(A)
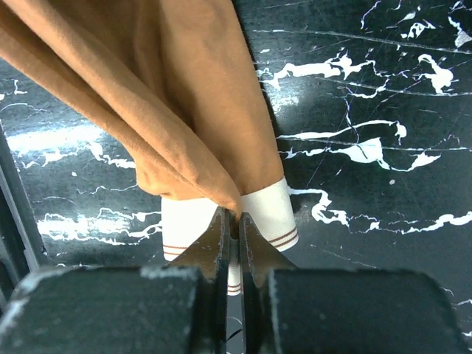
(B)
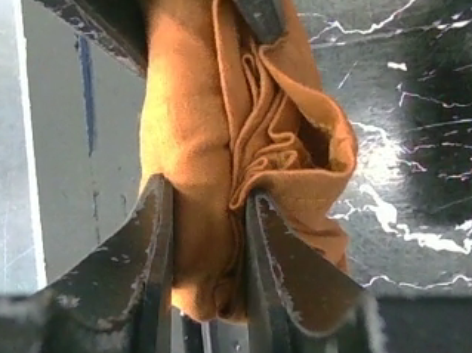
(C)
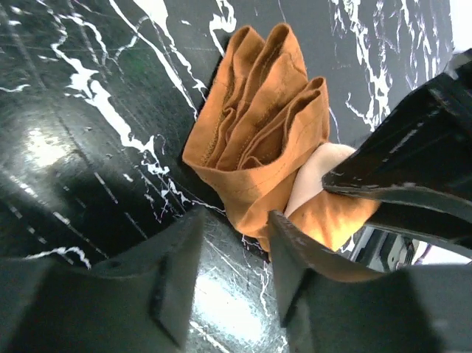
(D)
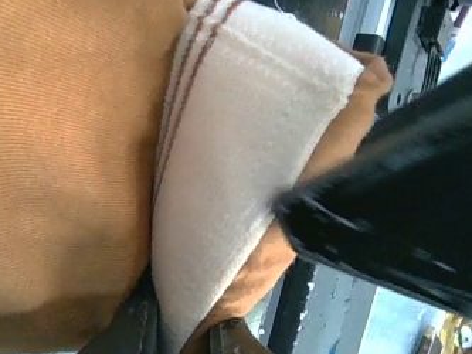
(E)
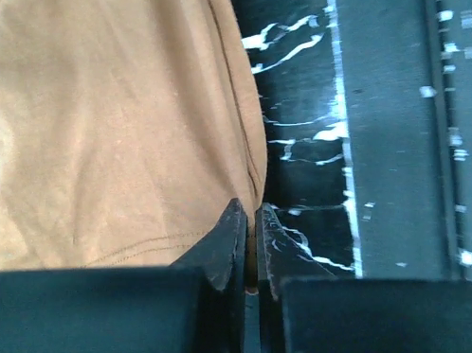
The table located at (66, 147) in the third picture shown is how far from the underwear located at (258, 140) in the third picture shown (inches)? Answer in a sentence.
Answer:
In the real scene, the underwear located at (258, 140) in the third picture shown and the table located at (66, 147) in the third picture shown are separated by 3.5 inches, point to point.
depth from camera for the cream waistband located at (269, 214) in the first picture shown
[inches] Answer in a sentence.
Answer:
The depth of the cream waistband located at (269, 214) in the first picture shown is 6.0 inches.
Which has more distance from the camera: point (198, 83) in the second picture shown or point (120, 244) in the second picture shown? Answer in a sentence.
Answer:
Of point (120, 244) in the second picture shown and point (198, 83) in the second picture shown, the one sitting further away is point (198, 83) in the second picture shown.
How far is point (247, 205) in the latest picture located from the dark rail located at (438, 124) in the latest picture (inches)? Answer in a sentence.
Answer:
Measured point to point, point (247, 205) in the latest picture and the dark rail located at (438, 124) in the latest picture are 3.4 inches apart.
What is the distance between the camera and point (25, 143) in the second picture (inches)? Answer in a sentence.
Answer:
The z-distance from the camera to point (25, 143) in the second picture is 15.4 inches.
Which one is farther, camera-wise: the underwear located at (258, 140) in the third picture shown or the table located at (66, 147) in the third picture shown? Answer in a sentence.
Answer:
Of the underwear located at (258, 140) in the third picture shown and the table located at (66, 147) in the third picture shown, the one sitting further away is the underwear.
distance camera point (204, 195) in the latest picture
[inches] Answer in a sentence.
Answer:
Along the camera's viewing axis, point (204, 195) in the latest picture is 6.6 inches out.
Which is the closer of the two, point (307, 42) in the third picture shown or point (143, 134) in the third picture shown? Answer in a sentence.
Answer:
Checking point (307, 42) in the third picture shown against point (143, 134) in the third picture shown, the one with less depth is point (143, 134) in the third picture shown.
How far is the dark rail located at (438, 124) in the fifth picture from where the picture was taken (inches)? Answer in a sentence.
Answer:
From the lens, the dark rail located at (438, 124) in the fifth picture is about 5.8 inches away.
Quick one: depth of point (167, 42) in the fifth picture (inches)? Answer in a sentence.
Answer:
The depth of point (167, 42) in the fifth picture is 6.5 inches.
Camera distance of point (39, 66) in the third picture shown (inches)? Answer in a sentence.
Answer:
The distance from the camera to point (39, 66) in the third picture shown is 4.0 inches.
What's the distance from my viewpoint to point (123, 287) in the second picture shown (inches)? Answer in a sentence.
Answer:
In camera coordinates, point (123, 287) in the second picture shown has a depth of 3.2 inches.
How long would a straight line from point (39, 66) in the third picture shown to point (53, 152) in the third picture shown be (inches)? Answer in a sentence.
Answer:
The real-world distance between point (39, 66) in the third picture shown and point (53, 152) in the third picture shown is approximately 1.2 inches.
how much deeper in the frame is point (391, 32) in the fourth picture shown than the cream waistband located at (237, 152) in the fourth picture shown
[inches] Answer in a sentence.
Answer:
The front-to-back separation from the cream waistband located at (237, 152) in the fourth picture shown back to point (391, 32) in the fourth picture shown is 6.9 inches.
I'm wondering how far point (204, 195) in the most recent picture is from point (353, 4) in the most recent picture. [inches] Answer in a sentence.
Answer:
The Euclidean distance from point (353, 4) in the most recent picture to point (204, 195) in the most recent picture measures 4.2 inches.
